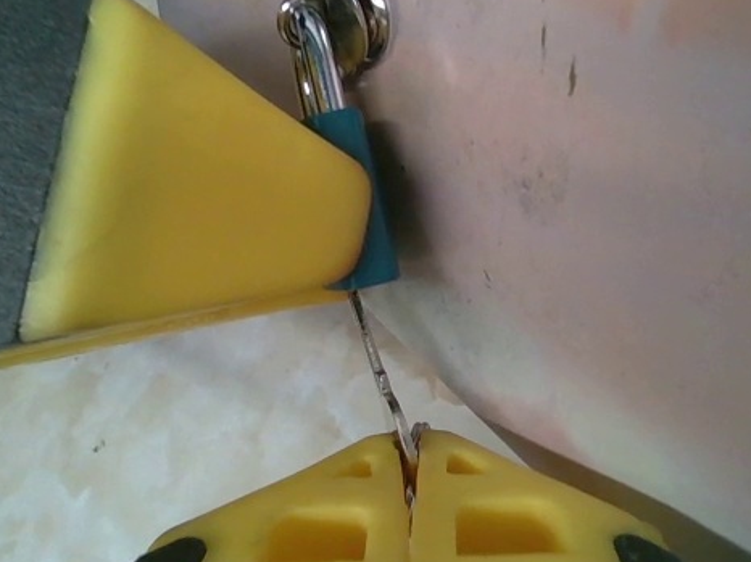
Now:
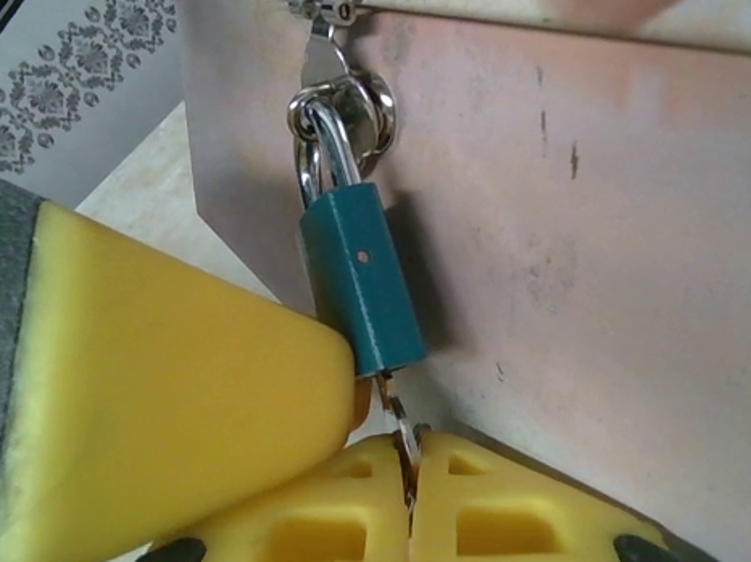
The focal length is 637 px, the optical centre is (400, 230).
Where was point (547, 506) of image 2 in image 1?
on the gripper
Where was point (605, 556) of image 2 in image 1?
on the gripper
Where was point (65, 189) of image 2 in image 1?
out of view
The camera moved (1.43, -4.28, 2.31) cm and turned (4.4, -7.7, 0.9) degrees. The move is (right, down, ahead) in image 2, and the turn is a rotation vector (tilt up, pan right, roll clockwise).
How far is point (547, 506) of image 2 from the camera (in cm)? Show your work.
In image 1: it moves with the camera, so can't triangulate
Depth by eye ≈ 7.0 cm
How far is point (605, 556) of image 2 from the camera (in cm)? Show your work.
In image 1: it moves with the camera, so can't triangulate
Depth by eye ≈ 6.0 cm
